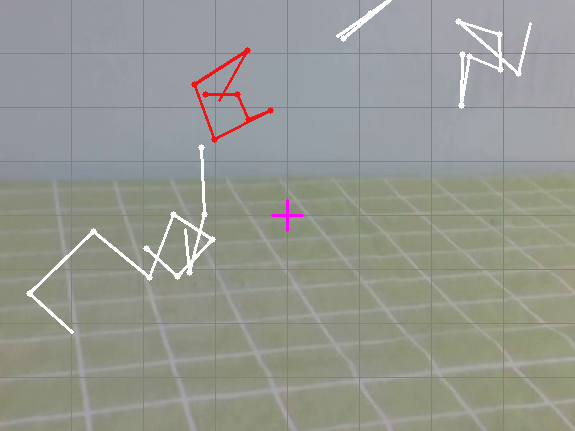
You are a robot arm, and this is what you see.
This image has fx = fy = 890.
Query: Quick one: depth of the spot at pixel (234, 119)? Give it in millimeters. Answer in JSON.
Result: {"value_mm": 780}
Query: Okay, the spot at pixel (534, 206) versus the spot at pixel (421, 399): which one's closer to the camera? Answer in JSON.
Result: {"value": "spot at pixel (421, 399)"}
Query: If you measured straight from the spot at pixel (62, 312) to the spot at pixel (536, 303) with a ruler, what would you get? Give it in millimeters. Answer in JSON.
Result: {"value_mm": 315}
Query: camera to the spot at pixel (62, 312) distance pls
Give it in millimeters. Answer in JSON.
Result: {"value_mm": 554}
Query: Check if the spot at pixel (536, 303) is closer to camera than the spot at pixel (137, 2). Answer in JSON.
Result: {"value": true}
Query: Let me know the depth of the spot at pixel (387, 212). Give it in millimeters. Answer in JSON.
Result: {"value_mm": 757}
